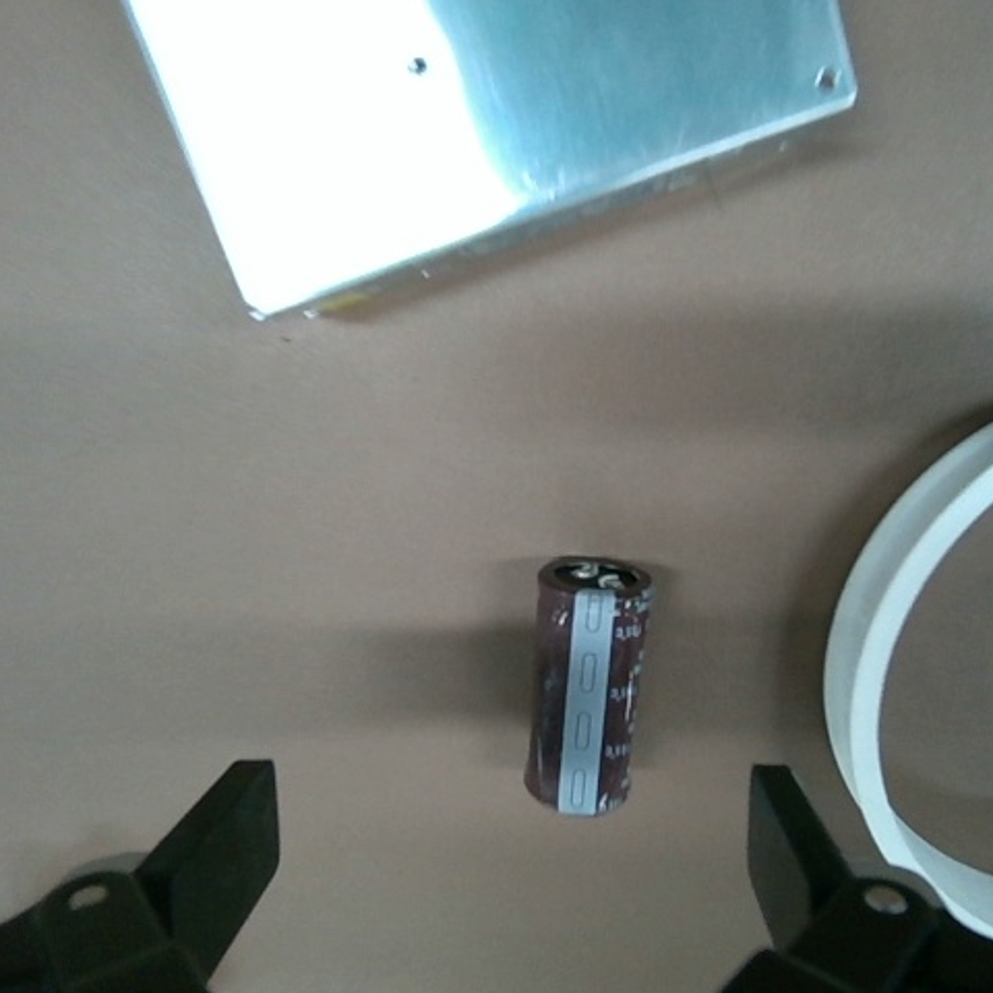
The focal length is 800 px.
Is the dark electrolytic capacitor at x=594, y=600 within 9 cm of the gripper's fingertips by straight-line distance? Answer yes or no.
Yes

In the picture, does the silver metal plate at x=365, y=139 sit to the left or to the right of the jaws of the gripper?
Left

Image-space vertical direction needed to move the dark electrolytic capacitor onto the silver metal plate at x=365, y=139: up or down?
Up

